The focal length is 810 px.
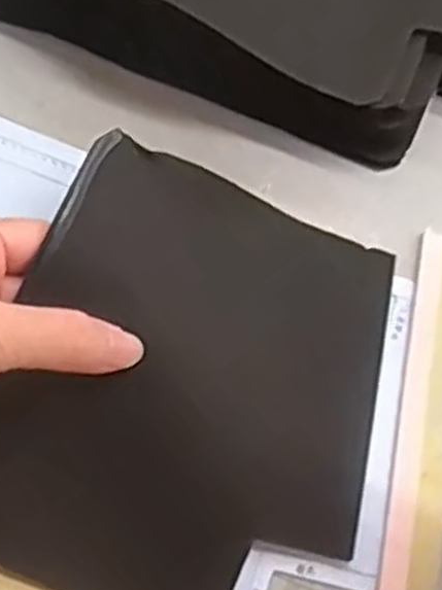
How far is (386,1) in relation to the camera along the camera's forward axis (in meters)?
0.347

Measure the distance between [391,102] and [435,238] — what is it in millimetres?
61

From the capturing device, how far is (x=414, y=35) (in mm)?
349

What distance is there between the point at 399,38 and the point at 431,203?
0.072 meters

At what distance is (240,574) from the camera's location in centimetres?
30.5

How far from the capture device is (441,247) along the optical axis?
355 mm

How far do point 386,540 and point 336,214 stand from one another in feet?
0.432

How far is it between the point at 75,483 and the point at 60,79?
0.178 metres

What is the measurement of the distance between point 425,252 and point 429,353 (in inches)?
1.70

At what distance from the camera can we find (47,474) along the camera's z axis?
32.2cm

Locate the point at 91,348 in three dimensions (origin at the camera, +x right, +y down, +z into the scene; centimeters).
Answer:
(-4.6, 1.9, 28.5)

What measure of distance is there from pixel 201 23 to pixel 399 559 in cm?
22.3

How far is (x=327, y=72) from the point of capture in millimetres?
338

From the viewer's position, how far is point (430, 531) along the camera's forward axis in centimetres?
32.1

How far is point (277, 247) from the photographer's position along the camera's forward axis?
0.340m

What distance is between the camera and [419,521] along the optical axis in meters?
0.322

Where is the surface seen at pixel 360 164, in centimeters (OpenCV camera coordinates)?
(6.1, -5.9, 36.3)

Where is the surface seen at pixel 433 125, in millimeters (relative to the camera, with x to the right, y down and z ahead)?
(95, -77, 369)
